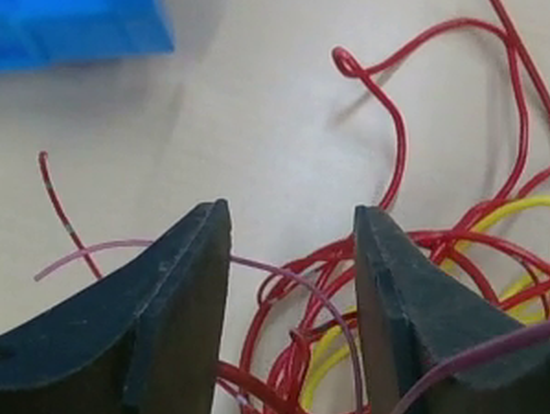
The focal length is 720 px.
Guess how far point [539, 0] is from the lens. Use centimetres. 25.0 cm
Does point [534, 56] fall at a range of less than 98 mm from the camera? No
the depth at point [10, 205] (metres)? 0.244 m
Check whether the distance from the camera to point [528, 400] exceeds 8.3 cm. No
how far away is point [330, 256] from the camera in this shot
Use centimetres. 23.0 cm
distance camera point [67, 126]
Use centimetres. 24.9 cm
